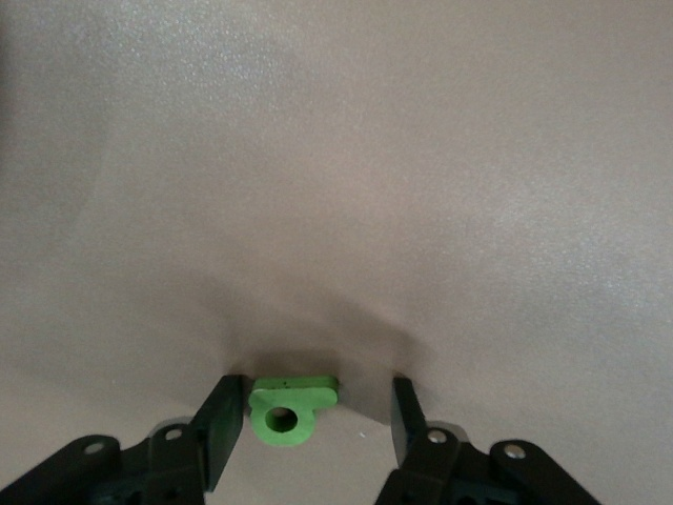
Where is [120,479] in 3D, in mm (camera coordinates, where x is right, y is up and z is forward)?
(-56, -57, 103)

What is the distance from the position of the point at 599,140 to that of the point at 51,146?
181mm

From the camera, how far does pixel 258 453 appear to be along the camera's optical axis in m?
0.159

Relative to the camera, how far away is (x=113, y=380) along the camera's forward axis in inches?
6.03

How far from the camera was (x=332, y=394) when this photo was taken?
146 mm

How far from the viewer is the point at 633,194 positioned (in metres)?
0.134

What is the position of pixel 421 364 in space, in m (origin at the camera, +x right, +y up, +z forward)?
(0.030, -0.039, 0.149)

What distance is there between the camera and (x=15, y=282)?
0.146 m

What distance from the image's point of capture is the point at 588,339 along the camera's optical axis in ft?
0.477

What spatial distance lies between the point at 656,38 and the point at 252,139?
0.129 m

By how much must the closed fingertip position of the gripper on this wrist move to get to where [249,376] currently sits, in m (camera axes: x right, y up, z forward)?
(-0.023, 0.018, -0.013)

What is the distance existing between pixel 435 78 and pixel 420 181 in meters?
0.032

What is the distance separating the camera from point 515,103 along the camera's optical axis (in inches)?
5.07

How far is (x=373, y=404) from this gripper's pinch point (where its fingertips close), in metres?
0.027

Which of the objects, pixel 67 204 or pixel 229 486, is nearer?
pixel 67 204

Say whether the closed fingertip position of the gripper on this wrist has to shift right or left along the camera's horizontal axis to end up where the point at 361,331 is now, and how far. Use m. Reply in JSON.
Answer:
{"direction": "right", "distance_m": 0.018}

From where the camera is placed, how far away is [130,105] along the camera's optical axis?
132 millimetres

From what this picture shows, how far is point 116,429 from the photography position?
15.8cm

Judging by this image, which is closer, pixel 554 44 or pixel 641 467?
pixel 554 44

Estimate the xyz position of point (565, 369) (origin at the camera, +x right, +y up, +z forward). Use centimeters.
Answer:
(8.3, -4.1, 14.8)

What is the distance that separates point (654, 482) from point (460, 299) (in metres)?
0.109

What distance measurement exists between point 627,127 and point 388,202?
8.0 cm

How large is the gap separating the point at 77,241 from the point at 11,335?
0.046 meters

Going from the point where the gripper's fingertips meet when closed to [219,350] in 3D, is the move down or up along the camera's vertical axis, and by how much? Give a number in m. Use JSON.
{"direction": "up", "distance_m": 0.028}

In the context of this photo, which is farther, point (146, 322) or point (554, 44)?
point (146, 322)
